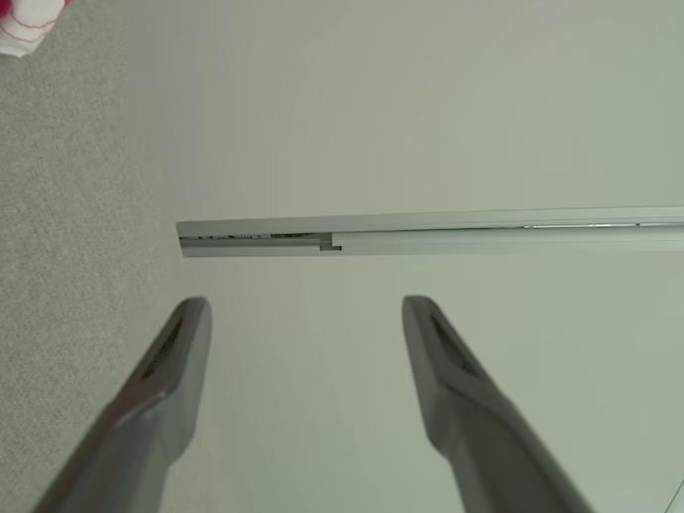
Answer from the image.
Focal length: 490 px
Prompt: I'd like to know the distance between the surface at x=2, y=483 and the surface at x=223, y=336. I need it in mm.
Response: Roughly 691mm.

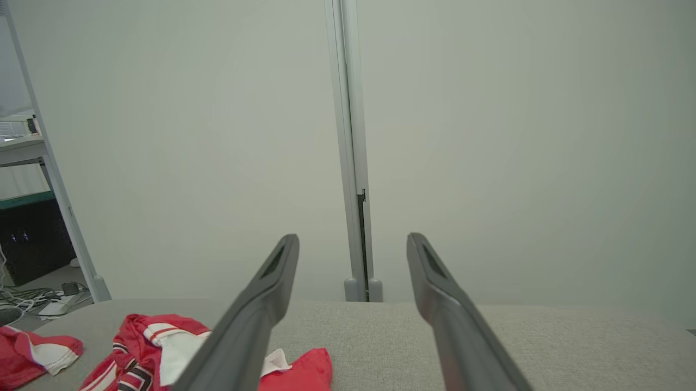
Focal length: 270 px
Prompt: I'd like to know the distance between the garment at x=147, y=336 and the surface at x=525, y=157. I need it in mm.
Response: Roughly 739mm.

